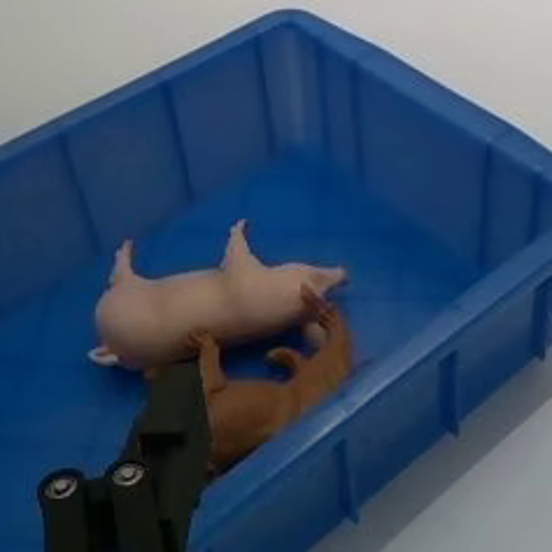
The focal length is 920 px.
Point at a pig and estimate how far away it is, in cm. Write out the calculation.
Pixel: (150, 320)
Edges: (95, 313), (338, 267)
Size in pixels = √((338 - 95)² + (313 - 267)²) = 247 px
Real size ≈ 9.1 cm
Depth = focal length · real size / size in pixels = 920 · 9.1 / 247 = 33.9 cm
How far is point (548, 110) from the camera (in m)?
0.462
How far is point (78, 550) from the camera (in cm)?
13.7
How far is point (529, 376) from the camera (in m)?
0.343
